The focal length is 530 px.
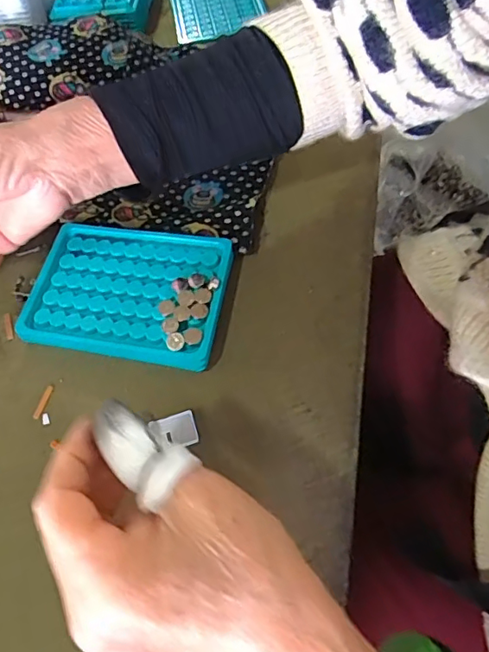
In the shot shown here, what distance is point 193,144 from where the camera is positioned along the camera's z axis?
0.321 metres

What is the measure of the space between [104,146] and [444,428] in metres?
0.308

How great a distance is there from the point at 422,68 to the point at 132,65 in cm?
28.1

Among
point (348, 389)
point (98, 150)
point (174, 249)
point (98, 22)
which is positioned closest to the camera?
point (98, 150)

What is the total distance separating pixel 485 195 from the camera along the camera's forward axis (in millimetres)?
1109

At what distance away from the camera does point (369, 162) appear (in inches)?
16.68

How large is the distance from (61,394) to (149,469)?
0.502 feet

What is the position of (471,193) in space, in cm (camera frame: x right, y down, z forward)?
(46.3, -27.5, 110.4)

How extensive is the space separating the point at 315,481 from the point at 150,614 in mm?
145

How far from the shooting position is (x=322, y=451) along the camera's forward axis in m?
0.321

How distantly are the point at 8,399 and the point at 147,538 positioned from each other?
7.55 inches

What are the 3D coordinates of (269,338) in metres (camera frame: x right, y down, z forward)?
(0.016, 0.007, 0.356)

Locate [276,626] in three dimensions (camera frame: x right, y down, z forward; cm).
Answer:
(1.0, 9.9, 19.5)

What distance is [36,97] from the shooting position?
455 millimetres

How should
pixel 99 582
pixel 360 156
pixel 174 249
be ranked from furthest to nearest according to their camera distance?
pixel 360 156 > pixel 174 249 > pixel 99 582

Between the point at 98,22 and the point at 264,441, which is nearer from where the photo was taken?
the point at 264,441

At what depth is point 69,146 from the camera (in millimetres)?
288

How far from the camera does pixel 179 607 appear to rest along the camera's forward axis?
0.189 metres

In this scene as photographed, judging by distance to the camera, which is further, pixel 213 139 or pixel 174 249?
pixel 174 249

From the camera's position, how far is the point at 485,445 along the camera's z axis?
33.9 cm

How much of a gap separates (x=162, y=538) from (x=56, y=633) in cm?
13.9

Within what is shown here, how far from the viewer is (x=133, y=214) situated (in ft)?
1.319
